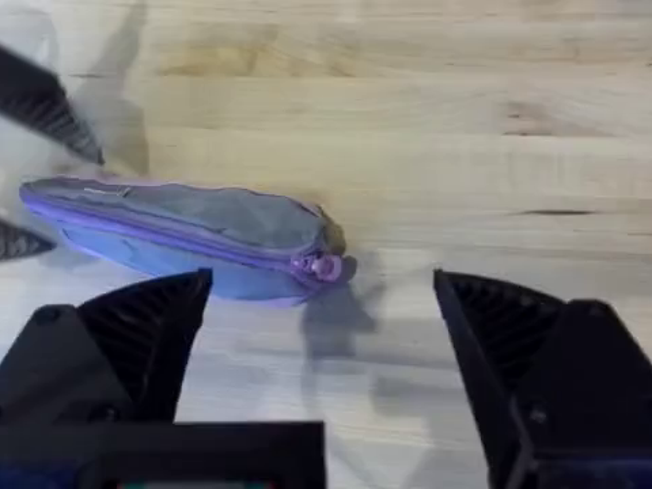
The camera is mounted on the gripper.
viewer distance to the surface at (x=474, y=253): 37.8cm
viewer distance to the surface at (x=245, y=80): 41.3cm
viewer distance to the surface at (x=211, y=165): 41.0cm
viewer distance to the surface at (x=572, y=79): 37.9cm
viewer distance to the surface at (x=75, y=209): 31.6cm
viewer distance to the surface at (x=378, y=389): 37.8cm
